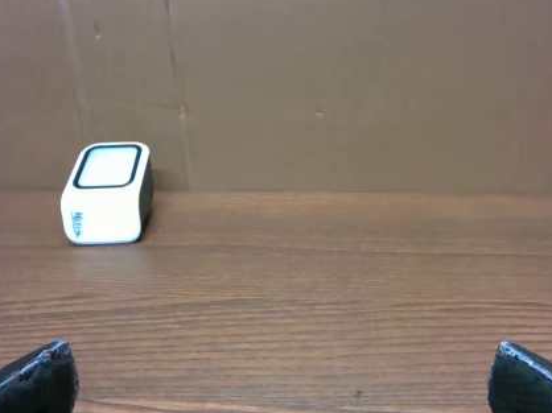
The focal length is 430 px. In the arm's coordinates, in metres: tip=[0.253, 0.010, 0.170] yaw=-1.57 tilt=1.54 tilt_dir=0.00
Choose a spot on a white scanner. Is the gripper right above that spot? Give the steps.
White scanner: pixel (108, 191)
Where the gripper would land: below the picture
Gap right in the picture ~ -0.203 m
Gap up in the picture ~ 0.379 m
Picture right, in the arm's axes = (cos(yaw), sin(yaw)) = (cos(-1.57), sin(-1.57)) = (0.001, -1.000)
Picture up, in the arm's axes = (-sin(yaw), cos(yaw)) = (1.000, 0.001)
Move = gap right * picture right + gap up * picture up = -0.203 * (0.001, -1.000) + 0.379 * (1.000, 0.001) = (0.379, 0.203) m
Target = tip + move = (0.253, 0.010) + (0.379, 0.203) = (0.632, 0.213) m
Distance to move = sqrt(0.379**2 + 0.203**2) = 0.430 m
Lined up (within 0.02 m)? 0.430 >= 0.02, so no
